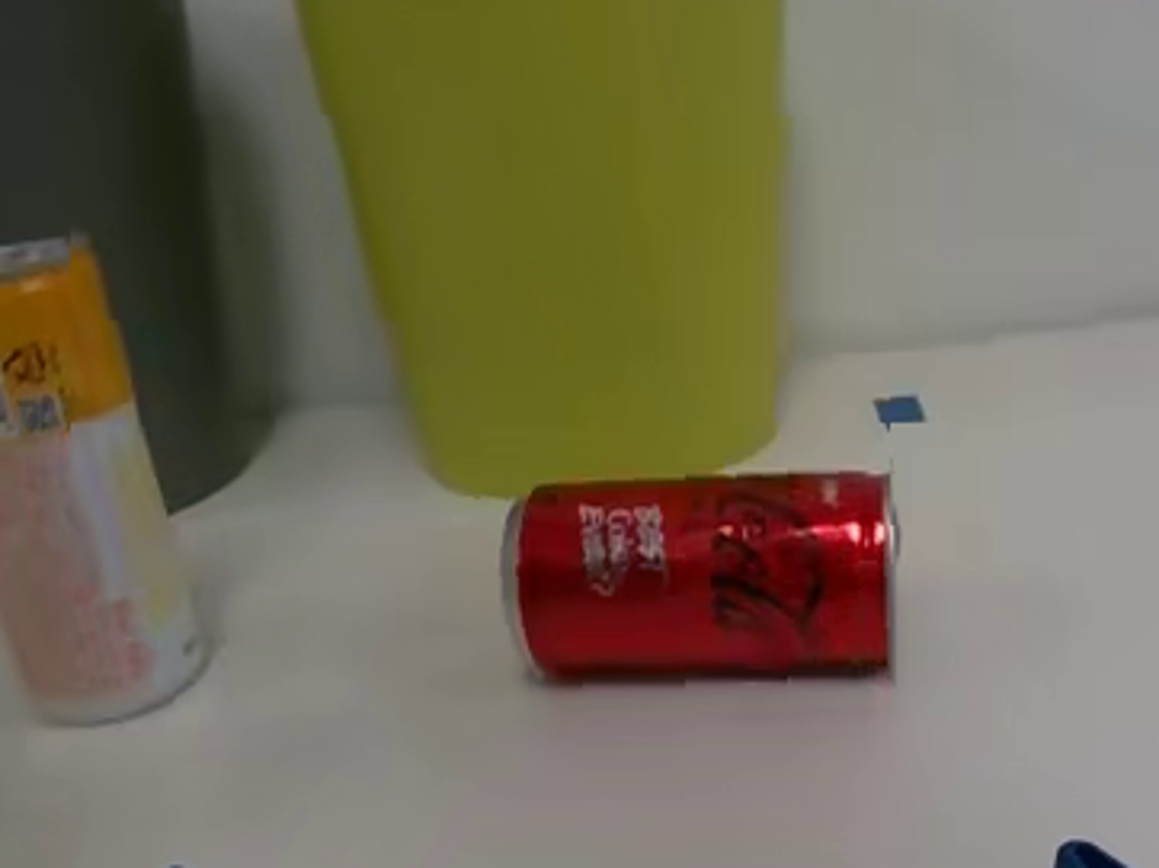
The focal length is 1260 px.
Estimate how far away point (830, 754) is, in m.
0.313
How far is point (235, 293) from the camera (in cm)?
64.3
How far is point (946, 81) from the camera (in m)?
0.599
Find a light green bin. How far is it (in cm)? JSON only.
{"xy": [555, 145], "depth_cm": 43.4}
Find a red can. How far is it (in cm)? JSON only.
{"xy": [705, 571], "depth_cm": 32.7}
